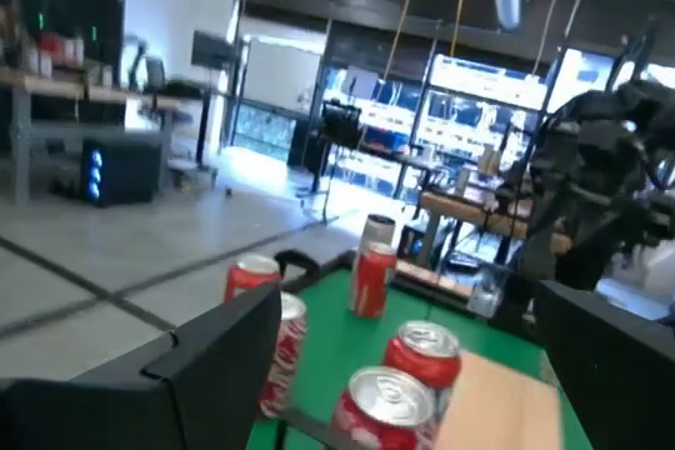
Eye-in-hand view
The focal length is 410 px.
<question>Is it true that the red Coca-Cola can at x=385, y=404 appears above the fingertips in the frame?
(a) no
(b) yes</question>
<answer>a</answer>
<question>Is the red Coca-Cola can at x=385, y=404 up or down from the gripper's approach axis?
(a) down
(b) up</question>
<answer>a</answer>
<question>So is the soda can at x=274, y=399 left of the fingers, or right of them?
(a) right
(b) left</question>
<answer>b</answer>
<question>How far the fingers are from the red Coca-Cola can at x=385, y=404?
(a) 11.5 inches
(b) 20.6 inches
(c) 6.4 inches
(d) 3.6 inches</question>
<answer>c</answer>
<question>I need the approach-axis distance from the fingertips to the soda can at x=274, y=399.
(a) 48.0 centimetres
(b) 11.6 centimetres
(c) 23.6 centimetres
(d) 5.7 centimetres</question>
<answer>c</answer>
